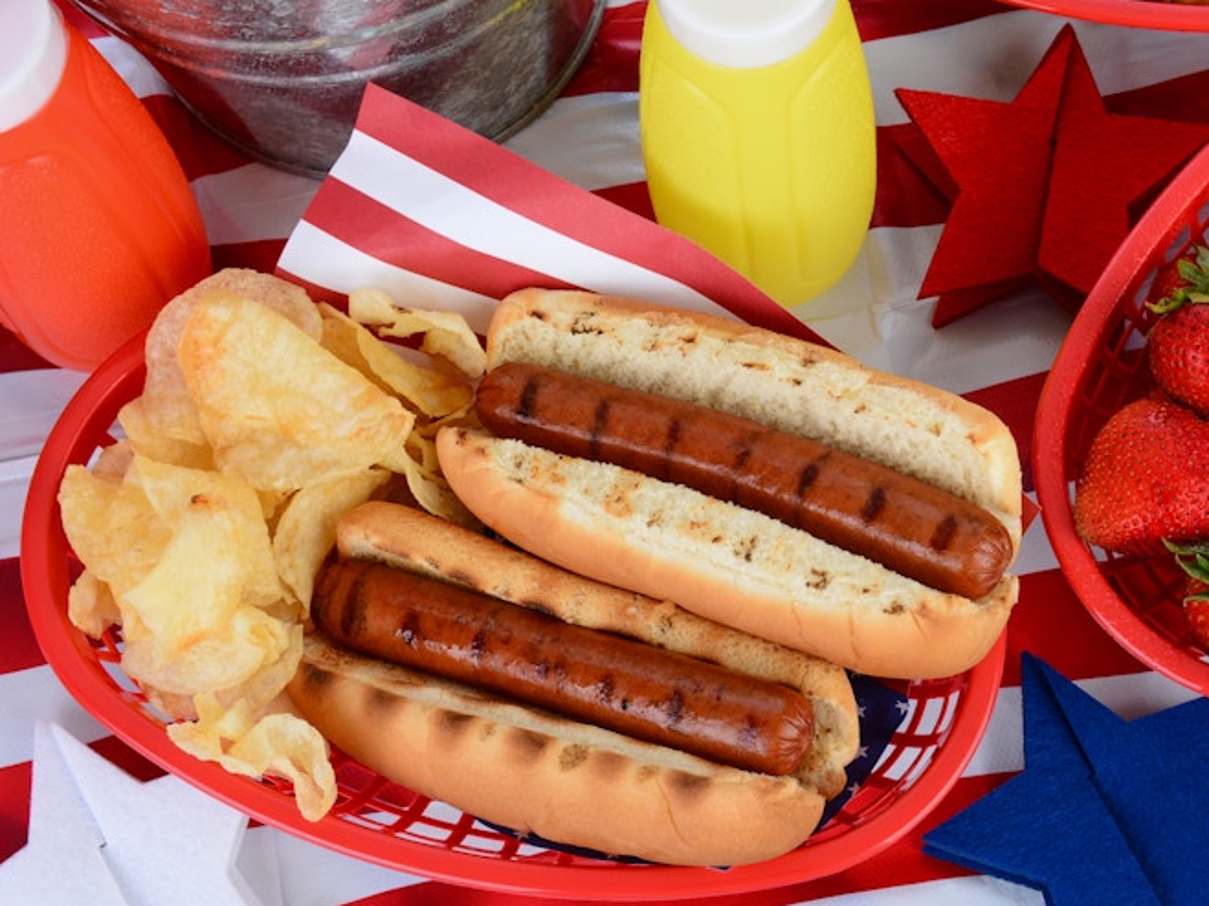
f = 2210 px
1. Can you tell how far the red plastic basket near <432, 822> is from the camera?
Estimated at 557 millimeters.
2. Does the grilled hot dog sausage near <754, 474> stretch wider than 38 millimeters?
no
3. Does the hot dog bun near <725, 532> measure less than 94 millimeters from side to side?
yes
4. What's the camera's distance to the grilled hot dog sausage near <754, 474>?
The grilled hot dog sausage near <754, 474> sits about 532 millimeters away.
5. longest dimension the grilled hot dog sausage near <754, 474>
around 134 millimeters
